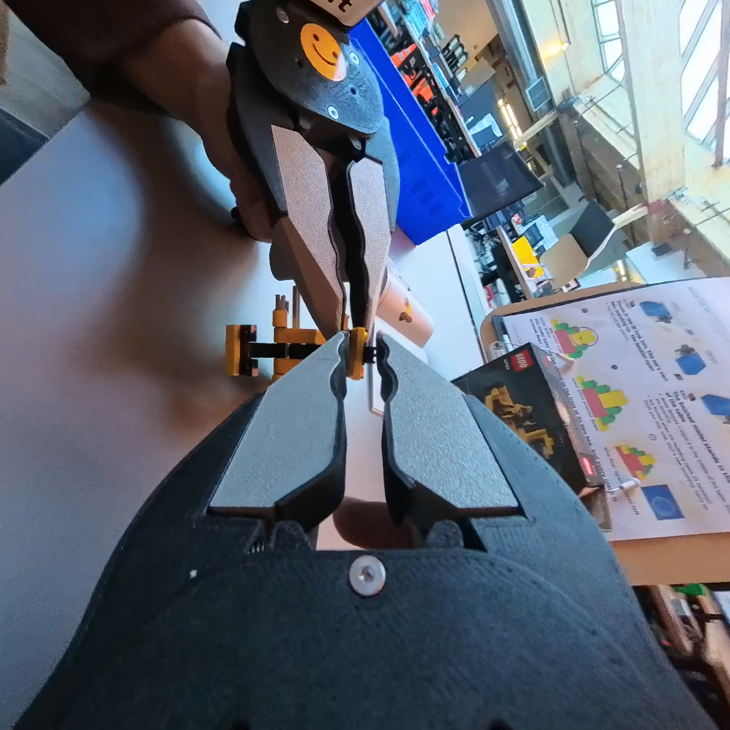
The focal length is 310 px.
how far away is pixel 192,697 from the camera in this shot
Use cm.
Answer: 3.8
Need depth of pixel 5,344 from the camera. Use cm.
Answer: 11.8
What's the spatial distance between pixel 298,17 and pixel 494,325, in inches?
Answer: 14.9
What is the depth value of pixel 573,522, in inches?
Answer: 2.4
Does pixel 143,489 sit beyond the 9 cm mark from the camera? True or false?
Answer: True
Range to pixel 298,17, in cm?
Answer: 14.4
